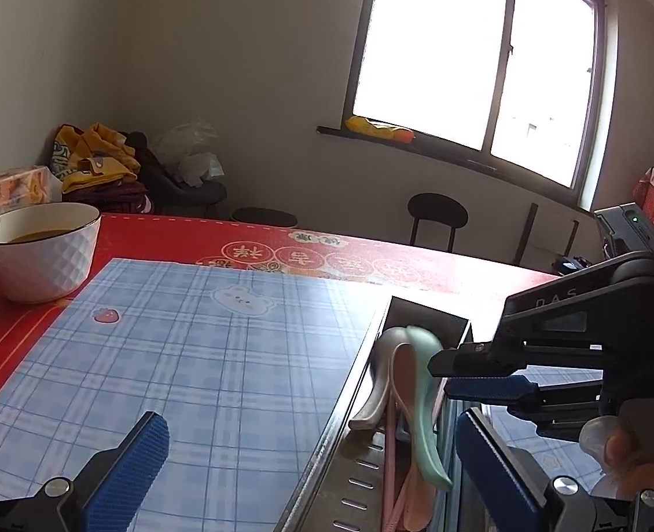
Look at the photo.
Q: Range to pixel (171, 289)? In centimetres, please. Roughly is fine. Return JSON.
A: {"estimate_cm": 35}
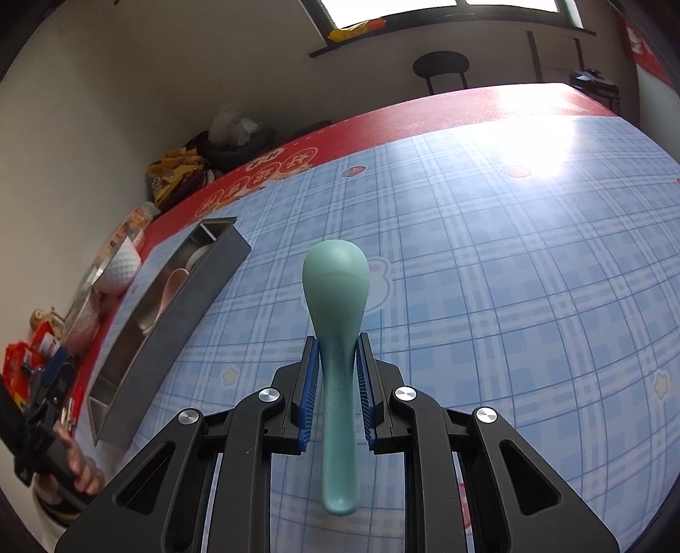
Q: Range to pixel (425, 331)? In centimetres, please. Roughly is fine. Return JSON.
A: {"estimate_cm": 14}
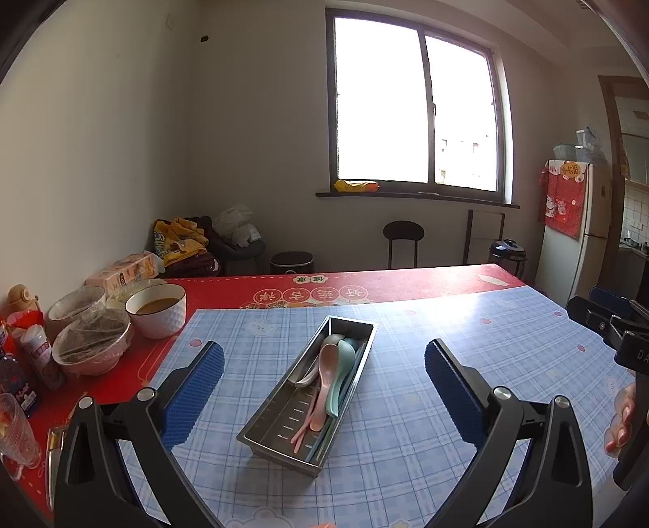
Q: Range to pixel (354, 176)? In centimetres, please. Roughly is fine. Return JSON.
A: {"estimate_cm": 149}
